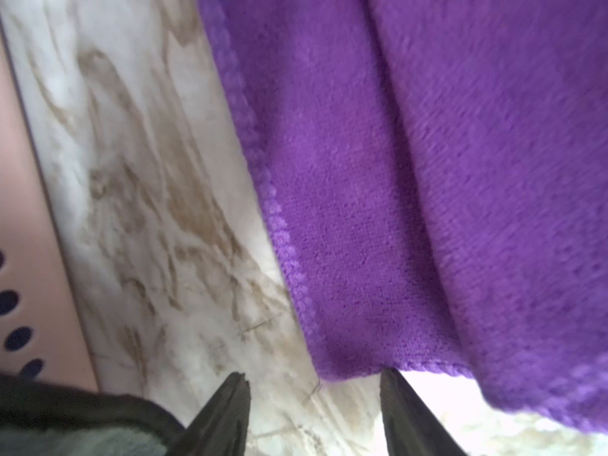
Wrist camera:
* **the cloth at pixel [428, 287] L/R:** Right
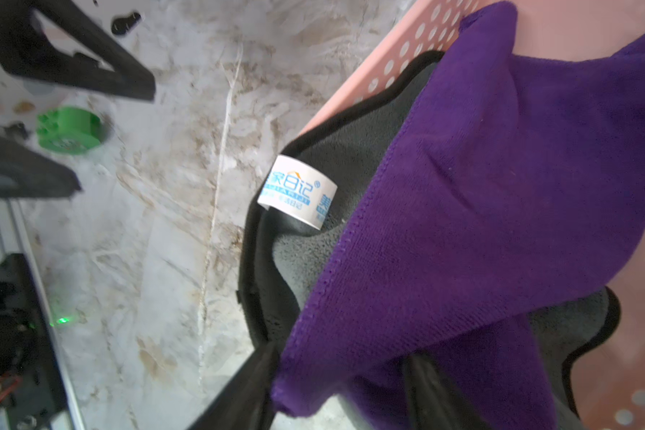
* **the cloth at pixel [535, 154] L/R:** Right
